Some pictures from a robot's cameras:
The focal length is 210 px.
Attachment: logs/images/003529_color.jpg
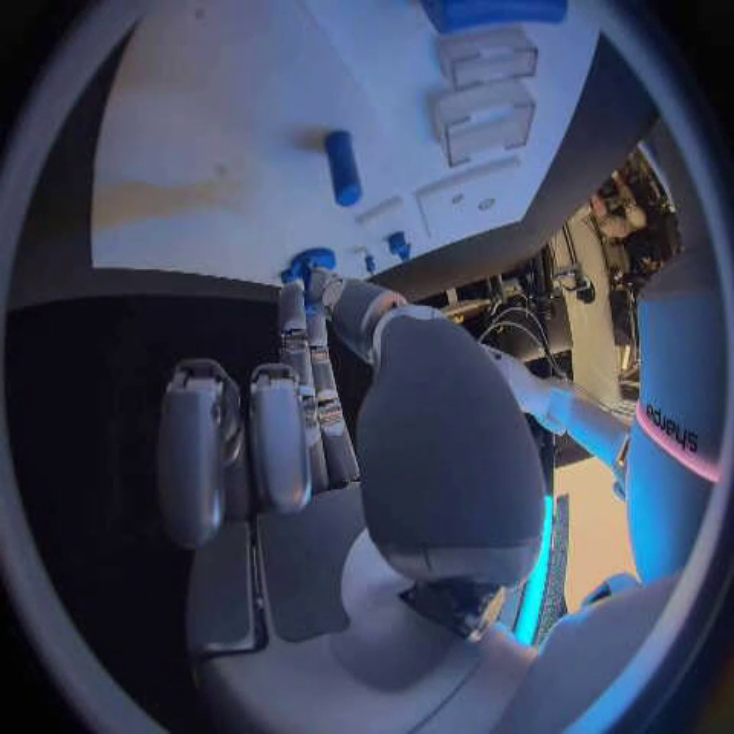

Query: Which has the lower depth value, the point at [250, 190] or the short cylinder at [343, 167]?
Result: the short cylinder at [343, 167]
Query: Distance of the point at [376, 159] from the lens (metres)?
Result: 0.130 m
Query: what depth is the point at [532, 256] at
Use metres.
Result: 0.465 m
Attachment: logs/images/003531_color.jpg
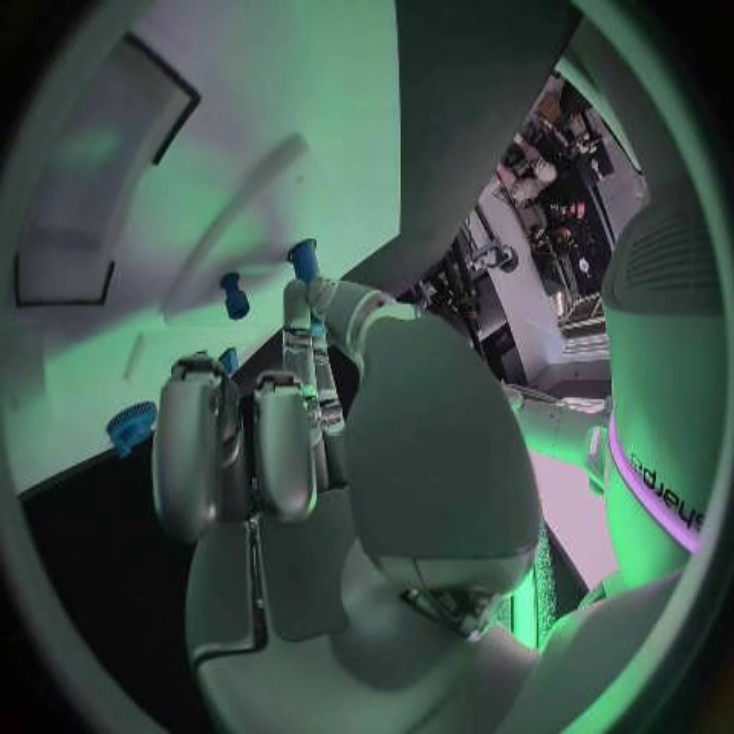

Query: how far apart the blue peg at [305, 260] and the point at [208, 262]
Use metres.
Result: 0.058 m
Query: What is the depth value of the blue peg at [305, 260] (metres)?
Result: 0.122 m
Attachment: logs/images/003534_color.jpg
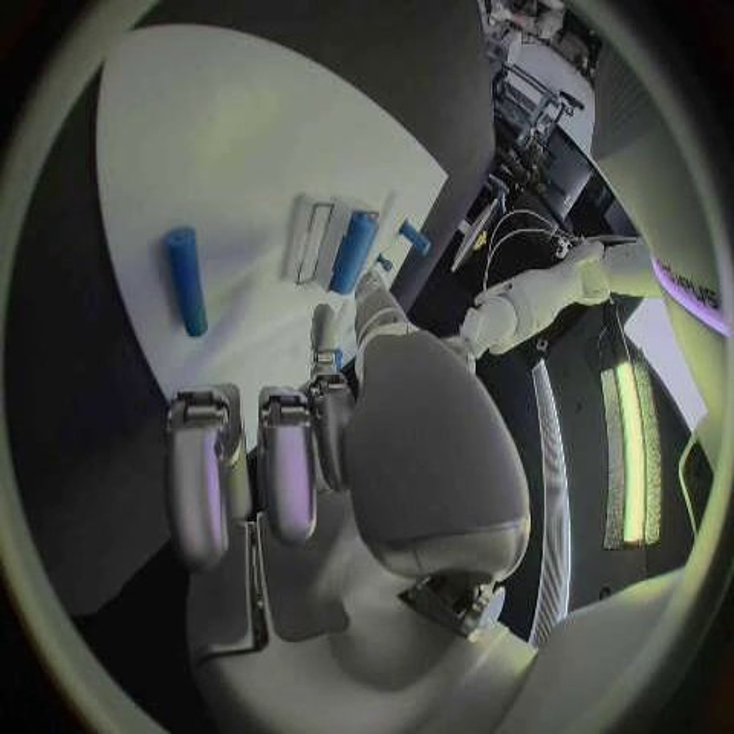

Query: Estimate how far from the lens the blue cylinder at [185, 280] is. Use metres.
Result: 0.072 m
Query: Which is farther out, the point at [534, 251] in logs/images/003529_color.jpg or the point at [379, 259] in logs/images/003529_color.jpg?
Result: the point at [534, 251] in logs/images/003529_color.jpg
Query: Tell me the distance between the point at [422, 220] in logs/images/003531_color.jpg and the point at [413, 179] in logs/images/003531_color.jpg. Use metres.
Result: 0.096 m
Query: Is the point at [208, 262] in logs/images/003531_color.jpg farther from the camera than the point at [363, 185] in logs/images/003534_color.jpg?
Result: no
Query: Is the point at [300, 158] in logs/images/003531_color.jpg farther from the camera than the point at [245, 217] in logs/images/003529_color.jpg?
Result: no
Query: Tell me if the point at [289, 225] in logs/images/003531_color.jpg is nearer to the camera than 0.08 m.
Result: no
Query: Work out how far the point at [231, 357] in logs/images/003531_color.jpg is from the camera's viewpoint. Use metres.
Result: 0.179 m
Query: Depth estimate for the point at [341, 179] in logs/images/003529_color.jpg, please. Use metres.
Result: 0.094 m
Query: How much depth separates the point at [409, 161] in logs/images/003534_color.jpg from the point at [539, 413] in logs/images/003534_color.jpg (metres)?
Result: 1.822 m
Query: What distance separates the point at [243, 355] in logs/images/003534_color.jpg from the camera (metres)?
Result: 0.165 m
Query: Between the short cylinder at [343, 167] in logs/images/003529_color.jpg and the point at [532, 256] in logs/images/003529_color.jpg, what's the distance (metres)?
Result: 0.667 m
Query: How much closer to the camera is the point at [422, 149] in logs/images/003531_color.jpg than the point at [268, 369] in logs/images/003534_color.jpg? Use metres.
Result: 0.104 m
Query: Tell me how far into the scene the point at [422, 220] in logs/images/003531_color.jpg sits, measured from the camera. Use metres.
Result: 0.226 m
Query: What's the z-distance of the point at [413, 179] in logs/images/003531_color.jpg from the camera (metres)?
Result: 0.138 m
